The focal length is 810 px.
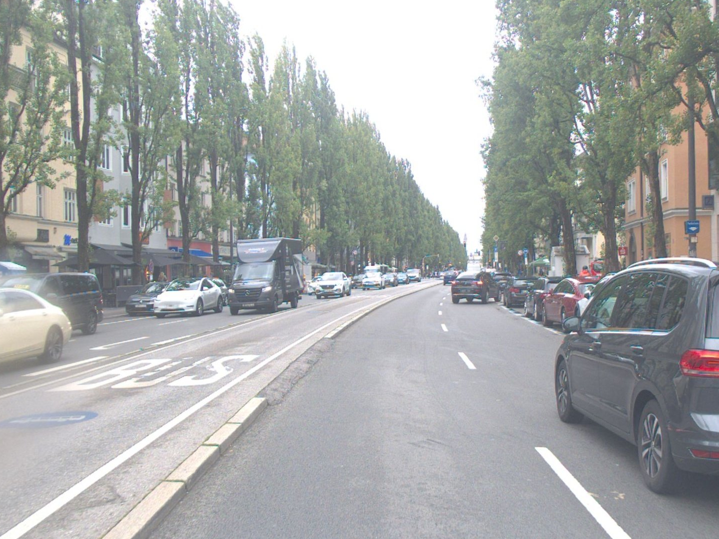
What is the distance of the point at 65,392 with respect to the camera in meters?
11.0

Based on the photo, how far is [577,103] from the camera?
42424 millimetres

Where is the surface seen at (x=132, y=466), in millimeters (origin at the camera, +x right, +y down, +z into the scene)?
(-1691, 1405, 6078)

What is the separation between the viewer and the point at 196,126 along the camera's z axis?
2214 inches

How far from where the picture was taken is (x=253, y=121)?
232ft

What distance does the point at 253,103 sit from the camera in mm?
70210

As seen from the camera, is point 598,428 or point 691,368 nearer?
point 691,368

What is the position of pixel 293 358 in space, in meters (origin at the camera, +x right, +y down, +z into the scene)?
(-1.15, 1.47, 14.03)

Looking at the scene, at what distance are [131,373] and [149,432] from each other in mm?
5666

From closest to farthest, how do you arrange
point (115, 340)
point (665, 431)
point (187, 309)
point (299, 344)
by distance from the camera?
point (665, 431), point (299, 344), point (115, 340), point (187, 309)

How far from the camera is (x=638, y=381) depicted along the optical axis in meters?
6.10

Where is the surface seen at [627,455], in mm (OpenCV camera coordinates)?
(2295, 1521, 6832)

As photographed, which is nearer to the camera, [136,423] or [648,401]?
[648,401]

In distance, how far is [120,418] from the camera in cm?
853

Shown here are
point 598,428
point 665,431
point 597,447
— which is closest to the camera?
point 665,431

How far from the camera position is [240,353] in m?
15.6

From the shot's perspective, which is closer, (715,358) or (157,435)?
(715,358)

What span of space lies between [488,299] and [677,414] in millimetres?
36888

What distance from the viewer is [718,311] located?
5142 mm

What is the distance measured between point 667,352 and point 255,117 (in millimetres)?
66255

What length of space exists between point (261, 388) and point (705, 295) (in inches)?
242

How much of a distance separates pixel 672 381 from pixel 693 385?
0.31 m

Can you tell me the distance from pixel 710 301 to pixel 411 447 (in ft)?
9.64
